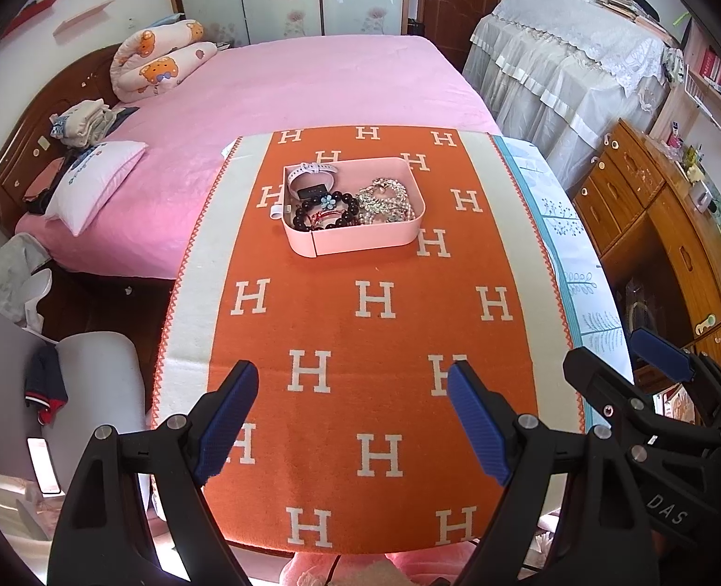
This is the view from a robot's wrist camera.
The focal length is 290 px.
[request] The spot at pixel (228, 72) — depth in meters?
[reply] 1.071 metres
[request] How far is the spot at pixel (231, 251) from where the picture was taken in meters?
[reply] 0.371 metres
[request] Please report the distance between the lens and the spot at pixel (162, 412). [meters]
[reply] 0.265 metres
